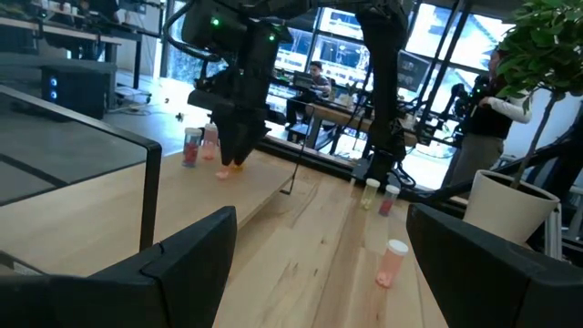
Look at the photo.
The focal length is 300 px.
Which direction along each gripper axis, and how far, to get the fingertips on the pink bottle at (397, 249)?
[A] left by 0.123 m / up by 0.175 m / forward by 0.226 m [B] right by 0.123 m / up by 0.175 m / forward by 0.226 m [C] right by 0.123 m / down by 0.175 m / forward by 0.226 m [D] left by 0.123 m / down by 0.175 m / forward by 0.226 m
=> [C]
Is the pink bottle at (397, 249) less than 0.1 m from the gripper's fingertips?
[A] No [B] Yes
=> [A]
